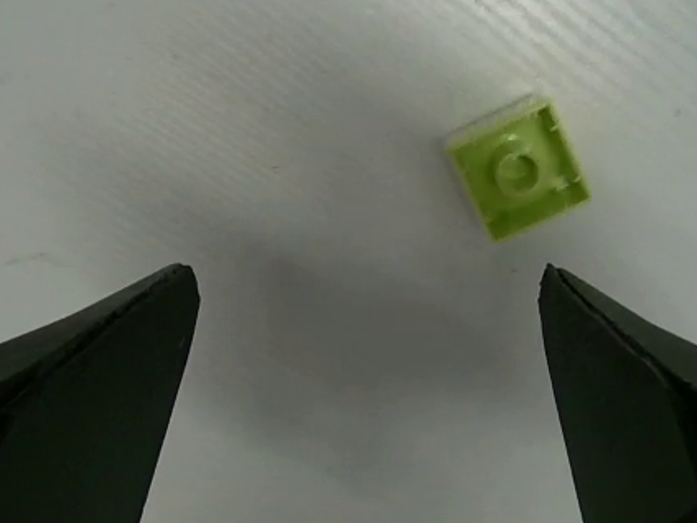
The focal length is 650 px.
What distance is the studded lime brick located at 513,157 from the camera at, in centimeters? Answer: 18.0 cm
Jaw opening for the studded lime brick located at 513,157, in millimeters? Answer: 30 mm
